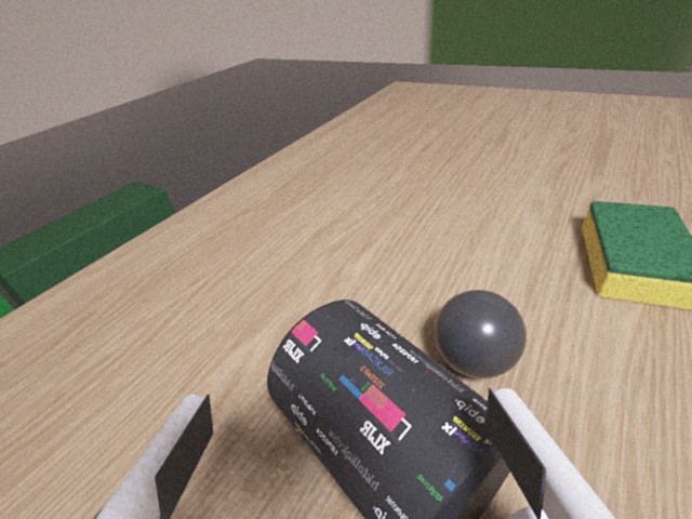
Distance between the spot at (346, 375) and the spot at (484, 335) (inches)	3.5
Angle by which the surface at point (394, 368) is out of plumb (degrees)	82
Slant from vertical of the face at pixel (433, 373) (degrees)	60
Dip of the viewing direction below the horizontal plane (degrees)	38
